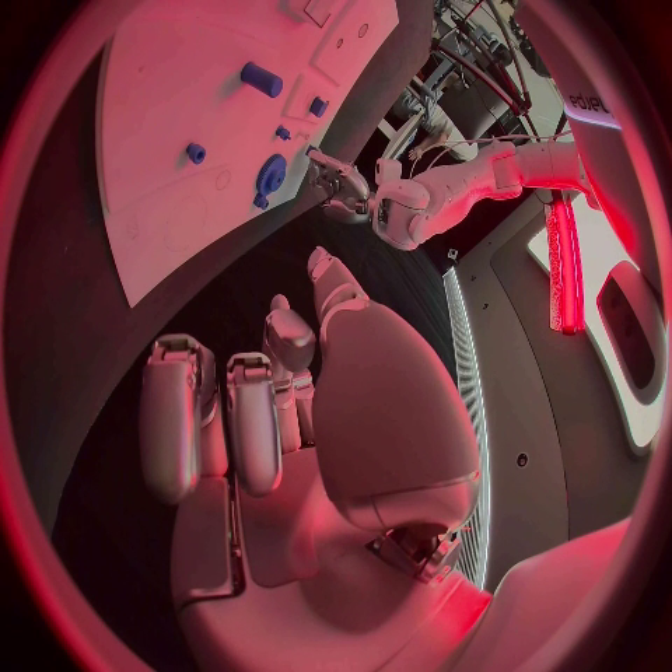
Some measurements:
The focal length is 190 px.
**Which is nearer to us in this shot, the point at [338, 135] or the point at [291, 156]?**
the point at [291, 156]

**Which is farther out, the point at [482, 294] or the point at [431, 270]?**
the point at [431, 270]

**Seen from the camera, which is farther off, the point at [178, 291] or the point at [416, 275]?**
the point at [416, 275]

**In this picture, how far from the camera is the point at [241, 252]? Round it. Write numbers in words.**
fourteen inches

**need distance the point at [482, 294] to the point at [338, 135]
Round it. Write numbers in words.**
ninety inches

